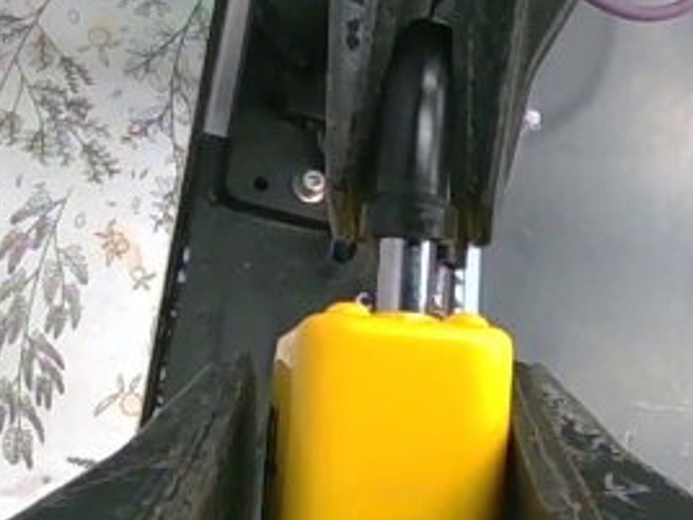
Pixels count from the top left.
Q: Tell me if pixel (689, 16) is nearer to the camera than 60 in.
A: Yes.
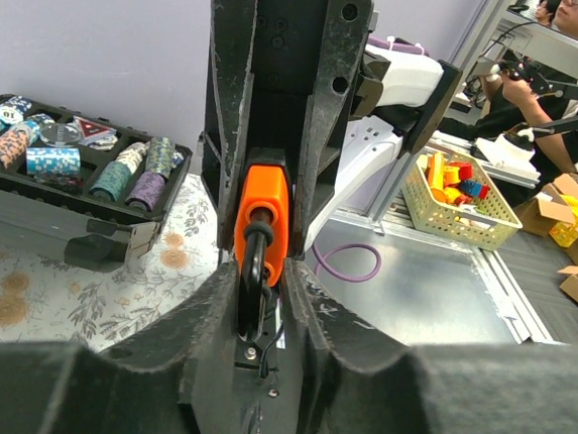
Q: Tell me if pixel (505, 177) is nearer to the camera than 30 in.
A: No.
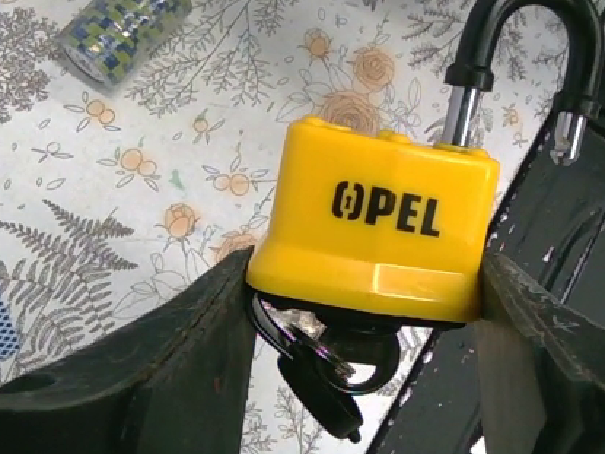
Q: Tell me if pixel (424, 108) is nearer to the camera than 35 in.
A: Yes.
